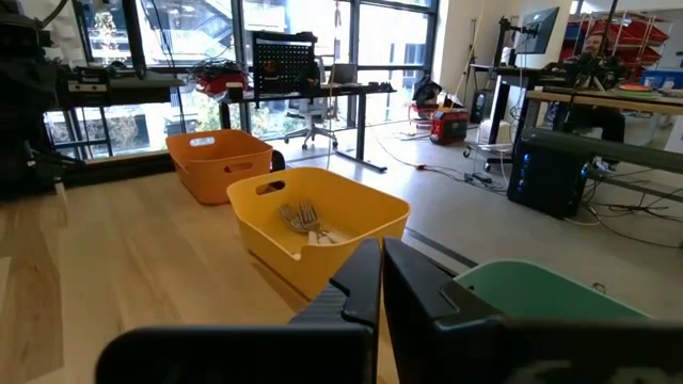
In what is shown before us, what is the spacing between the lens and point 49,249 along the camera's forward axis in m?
0.426

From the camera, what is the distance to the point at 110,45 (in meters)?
2.726

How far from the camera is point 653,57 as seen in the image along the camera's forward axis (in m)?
3.757

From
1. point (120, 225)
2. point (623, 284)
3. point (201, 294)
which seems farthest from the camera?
point (623, 284)

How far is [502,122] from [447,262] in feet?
8.993

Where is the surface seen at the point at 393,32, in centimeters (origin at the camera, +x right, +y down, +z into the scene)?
(66.5, -233.0, 499.9)

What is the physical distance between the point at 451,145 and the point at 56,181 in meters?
4.403

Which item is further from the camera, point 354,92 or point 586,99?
point 354,92

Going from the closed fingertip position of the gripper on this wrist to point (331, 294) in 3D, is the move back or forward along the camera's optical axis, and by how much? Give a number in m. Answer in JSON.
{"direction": "back", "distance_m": 0.042}

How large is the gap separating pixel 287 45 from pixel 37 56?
2114mm

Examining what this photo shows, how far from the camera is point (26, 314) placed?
0.322 metres

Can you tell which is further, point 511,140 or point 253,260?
point 511,140

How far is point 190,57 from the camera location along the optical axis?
3320 mm

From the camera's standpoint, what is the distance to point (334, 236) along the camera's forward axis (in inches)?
17.97

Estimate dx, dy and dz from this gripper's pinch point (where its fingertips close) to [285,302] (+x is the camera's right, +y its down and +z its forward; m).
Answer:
(-0.074, 0.094, 0.242)

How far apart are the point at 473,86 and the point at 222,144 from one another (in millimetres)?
5710

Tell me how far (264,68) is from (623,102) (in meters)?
2.485

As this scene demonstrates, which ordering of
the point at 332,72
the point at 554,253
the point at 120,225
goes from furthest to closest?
the point at 332,72
the point at 554,253
the point at 120,225

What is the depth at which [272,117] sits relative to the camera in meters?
3.872

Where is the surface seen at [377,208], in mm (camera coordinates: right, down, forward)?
(37, 20, 431)

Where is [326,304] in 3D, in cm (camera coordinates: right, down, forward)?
(-0.4, 2.1, 6.3)

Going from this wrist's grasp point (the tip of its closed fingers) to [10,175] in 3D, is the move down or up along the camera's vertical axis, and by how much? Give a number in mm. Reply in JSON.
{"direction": "up", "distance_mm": 46}

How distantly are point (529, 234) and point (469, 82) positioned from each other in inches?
156.39

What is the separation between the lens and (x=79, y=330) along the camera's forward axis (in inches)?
12.05

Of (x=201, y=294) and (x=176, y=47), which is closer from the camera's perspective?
(x=201, y=294)

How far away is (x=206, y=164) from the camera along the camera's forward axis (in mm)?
505

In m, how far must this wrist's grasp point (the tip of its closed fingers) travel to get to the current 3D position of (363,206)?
0.344
